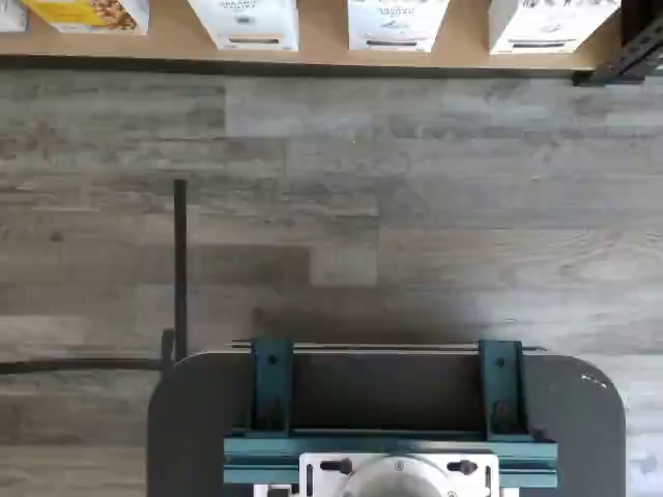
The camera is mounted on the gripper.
Compute the depth of point (457, 276) in camera coordinates.

around 98.8 centimeters

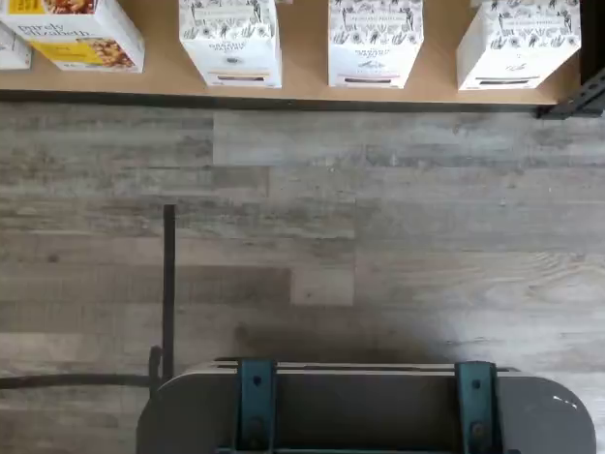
Compute the depth of the grey wood floor seen at (382, 219) in camera coordinates.

around 98.1 centimeters

